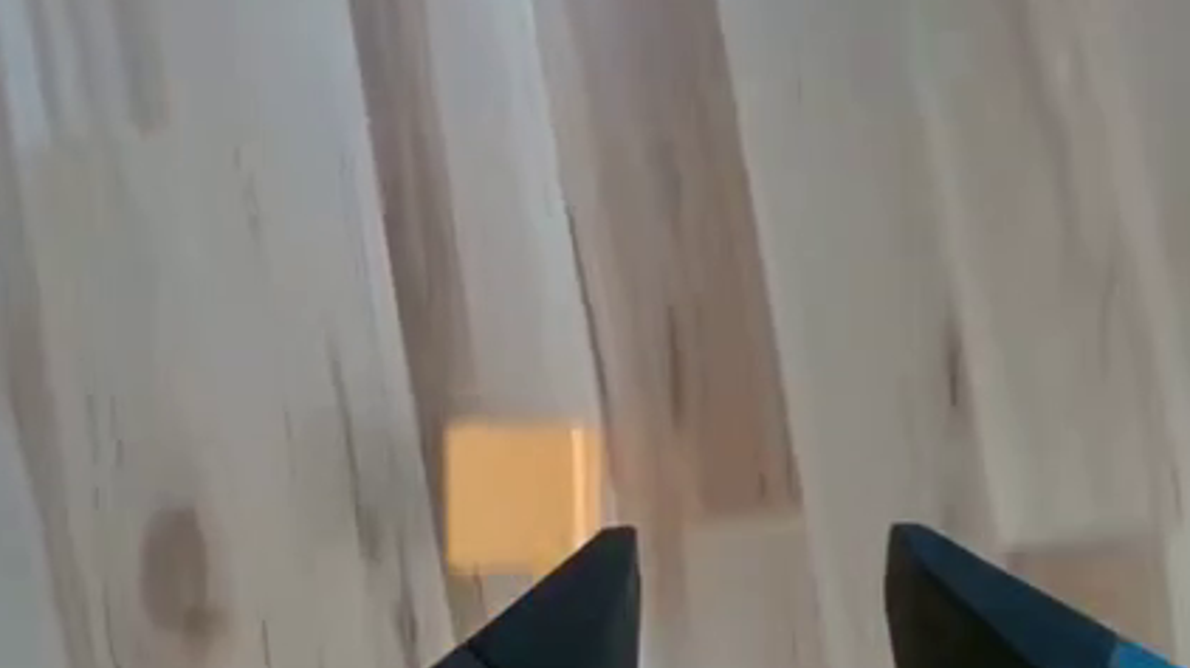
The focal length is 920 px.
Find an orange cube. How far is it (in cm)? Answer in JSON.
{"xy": [520, 494], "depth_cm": 18.7}
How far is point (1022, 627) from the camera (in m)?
0.08
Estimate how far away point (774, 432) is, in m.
0.22
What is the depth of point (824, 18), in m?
0.21
